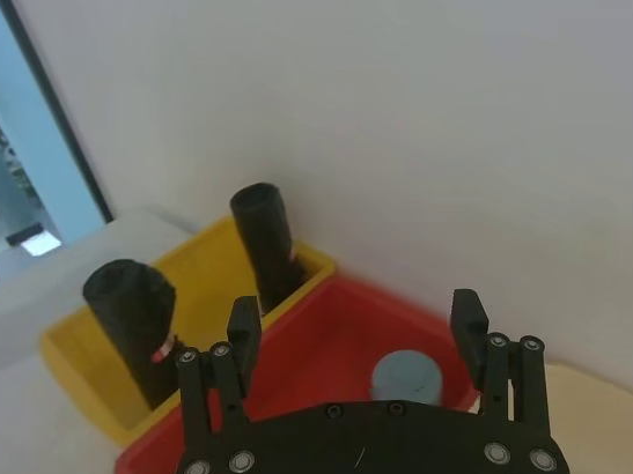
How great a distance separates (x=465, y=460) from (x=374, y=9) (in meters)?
0.27

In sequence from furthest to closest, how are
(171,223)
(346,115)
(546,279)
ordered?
(171,223) > (346,115) > (546,279)

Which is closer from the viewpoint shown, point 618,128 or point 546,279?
point 618,128

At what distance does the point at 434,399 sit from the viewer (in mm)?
309

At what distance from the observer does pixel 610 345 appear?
30.2cm

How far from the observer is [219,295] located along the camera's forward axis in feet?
1.83

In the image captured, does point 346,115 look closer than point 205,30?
Yes

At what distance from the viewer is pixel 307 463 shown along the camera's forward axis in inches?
4.13

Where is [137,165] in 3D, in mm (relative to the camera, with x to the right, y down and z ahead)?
(-275, -110, 707)

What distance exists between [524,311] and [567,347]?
3.9cm

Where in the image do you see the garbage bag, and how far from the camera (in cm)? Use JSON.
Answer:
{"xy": [137, 319], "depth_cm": 34.3}

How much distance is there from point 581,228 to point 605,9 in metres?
0.12

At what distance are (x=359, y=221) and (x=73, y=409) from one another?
32.6cm

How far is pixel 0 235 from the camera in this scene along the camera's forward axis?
1966mm

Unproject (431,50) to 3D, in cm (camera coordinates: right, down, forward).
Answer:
(7.2, -11.7, 27.8)

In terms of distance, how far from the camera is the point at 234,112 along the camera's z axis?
460 mm

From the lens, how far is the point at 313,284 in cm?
44.7

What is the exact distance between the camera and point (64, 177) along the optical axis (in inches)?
40.86
